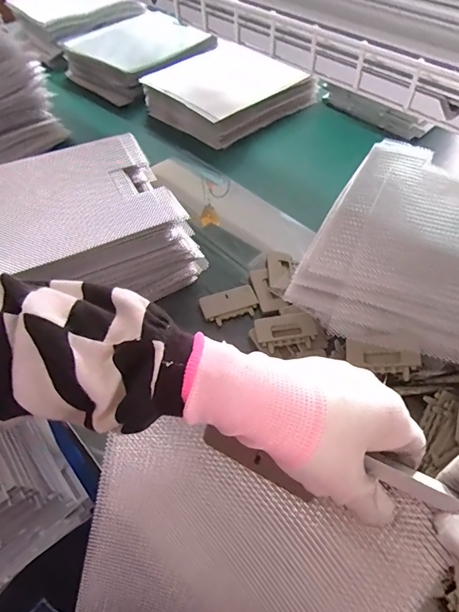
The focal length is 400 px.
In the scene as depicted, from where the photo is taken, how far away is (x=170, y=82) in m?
0.96

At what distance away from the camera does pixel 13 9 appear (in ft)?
3.81

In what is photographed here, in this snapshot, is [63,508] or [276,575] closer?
[276,575]

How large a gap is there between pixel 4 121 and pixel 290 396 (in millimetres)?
885

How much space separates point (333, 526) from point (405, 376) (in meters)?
0.23

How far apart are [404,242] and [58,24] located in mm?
1156

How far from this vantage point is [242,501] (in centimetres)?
35.9

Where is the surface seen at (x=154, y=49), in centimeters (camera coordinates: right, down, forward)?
(-19.7, -67.4, 105.4)

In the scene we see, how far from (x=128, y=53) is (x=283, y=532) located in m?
1.15

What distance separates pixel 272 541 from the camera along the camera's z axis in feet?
1.13

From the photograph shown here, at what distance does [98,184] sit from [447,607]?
0.68 metres

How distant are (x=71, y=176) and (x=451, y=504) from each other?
616 mm

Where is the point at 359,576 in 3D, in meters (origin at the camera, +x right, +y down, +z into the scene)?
(0.098, 0.204, 0.303)

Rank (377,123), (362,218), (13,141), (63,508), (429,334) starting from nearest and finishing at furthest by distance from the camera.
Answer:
(429,334) < (362,218) < (63,508) < (13,141) < (377,123)

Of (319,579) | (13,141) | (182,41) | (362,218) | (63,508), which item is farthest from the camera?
(182,41)

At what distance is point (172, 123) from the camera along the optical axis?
3.298ft

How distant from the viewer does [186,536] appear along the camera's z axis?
370 mm

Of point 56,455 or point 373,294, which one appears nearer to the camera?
point 373,294

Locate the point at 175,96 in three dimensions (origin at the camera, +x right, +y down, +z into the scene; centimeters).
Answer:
(-12.4, -47.9, 92.0)

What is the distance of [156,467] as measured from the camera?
37.1cm

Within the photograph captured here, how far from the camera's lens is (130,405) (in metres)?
0.21

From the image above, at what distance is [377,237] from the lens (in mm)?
561

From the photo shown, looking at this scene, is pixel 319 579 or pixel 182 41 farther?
pixel 182 41
